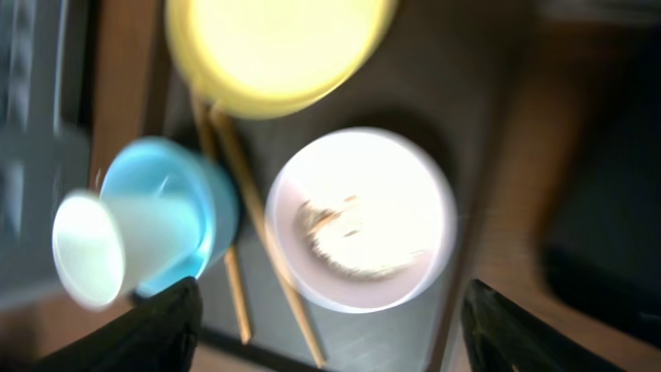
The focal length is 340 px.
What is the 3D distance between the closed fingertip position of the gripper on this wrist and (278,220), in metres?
0.159

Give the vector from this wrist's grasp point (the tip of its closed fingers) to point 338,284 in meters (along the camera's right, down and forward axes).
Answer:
(0.008, 0.041, 0.160)

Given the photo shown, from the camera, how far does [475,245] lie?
24.7 centimetres

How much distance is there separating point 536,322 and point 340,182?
196mm

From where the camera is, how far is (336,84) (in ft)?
0.827

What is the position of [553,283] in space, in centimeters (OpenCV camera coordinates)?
(15.8, 7.0, 23.3)

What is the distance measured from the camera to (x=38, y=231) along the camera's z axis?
0.307 m

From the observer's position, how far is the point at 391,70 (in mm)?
255

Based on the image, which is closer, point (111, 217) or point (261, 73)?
point (111, 217)

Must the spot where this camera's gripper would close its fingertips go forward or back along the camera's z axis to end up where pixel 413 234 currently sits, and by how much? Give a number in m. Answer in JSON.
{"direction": "forward", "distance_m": 0.147}

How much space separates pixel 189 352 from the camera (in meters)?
0.088

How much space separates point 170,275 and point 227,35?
8.03 inches

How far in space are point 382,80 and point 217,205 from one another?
16.0 centimetres

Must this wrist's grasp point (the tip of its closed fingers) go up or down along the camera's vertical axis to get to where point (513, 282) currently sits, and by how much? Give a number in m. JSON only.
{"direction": "down", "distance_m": 0.036}

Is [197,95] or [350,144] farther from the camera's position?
[197,95]

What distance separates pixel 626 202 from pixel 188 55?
34.5 cm

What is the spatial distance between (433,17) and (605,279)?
218mm

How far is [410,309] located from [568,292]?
0.109m

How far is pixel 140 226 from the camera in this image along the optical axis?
23.4 centimetres

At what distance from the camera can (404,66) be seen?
9.93 inches

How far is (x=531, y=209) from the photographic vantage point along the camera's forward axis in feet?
0.769

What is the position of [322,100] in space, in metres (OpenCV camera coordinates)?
(-0.004, -0.068, 0.271)

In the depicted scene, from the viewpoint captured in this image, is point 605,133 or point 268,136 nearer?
point 605,133

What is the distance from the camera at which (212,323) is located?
12.24 inches

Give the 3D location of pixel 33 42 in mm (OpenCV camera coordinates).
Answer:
(-248, -119, 280)
